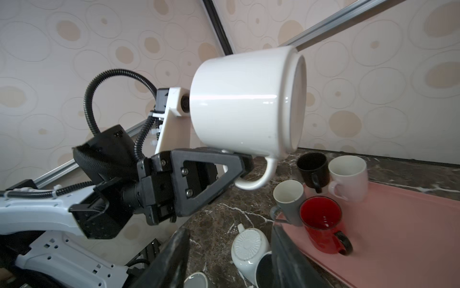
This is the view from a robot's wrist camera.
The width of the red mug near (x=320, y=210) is 7.2 centimeters.
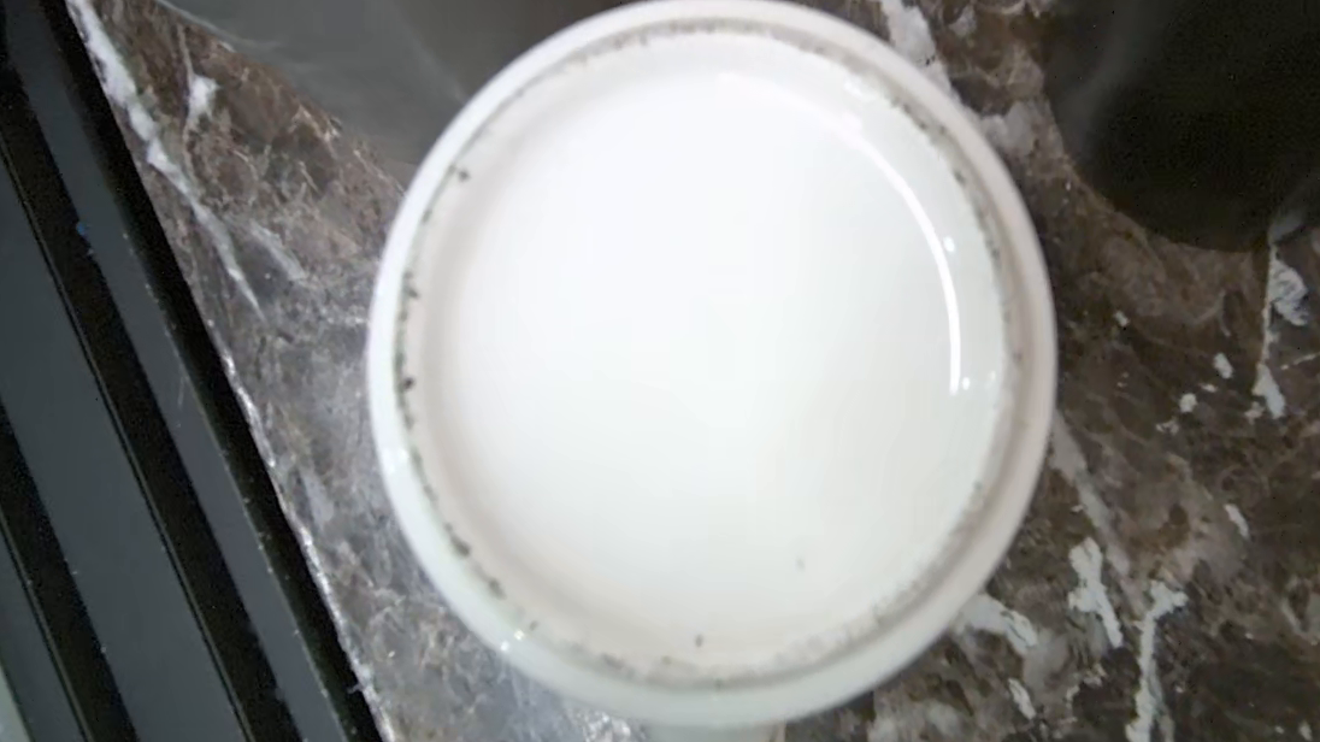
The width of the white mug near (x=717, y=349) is 7.4 centimeters.
